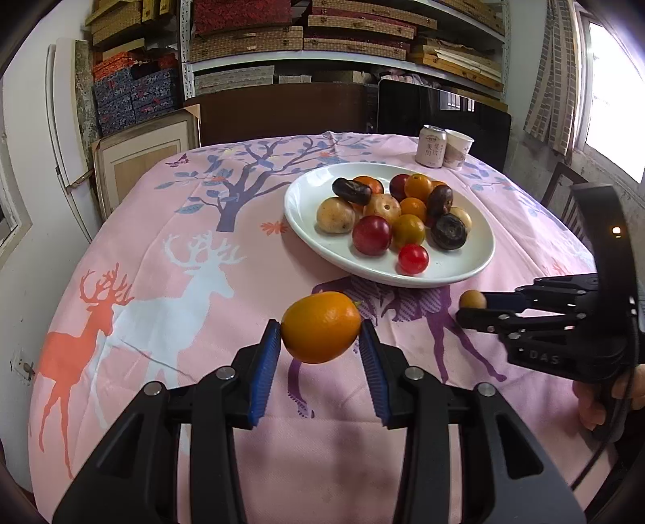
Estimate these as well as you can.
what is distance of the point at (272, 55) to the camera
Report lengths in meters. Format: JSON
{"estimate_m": 0.824}
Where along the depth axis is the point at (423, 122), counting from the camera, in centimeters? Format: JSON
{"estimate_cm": 103.3}
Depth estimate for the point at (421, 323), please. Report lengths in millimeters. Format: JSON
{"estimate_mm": 197}
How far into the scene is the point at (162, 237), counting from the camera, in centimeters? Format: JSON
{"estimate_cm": 26.6}
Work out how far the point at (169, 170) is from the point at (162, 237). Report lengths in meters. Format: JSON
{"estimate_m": 0.290}
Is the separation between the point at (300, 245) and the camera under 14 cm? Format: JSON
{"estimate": false}
